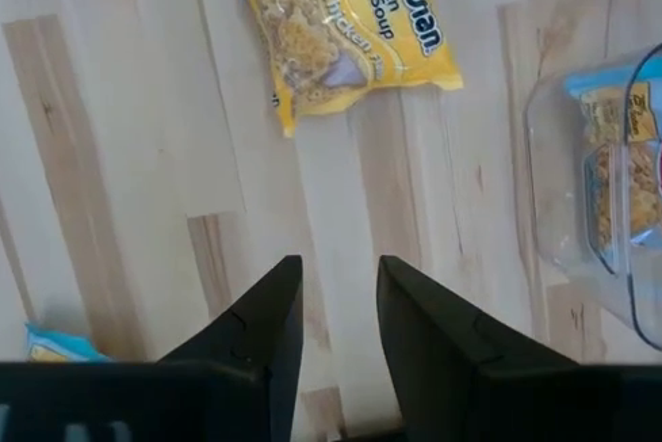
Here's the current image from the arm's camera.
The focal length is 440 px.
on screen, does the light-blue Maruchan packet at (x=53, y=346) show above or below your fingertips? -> below
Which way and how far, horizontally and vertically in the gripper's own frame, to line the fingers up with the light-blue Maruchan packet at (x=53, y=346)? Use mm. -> left by 187 mm and down by 150 mm
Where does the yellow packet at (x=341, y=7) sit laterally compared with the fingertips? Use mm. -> right by 15 mm
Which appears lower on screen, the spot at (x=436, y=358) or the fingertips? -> the spot at (x=436, y=358)
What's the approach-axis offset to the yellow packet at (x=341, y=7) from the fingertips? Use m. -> ~0.192 m
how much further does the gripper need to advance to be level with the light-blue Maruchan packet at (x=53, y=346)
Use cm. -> ~15.8 cm
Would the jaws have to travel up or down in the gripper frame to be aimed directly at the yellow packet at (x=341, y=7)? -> up
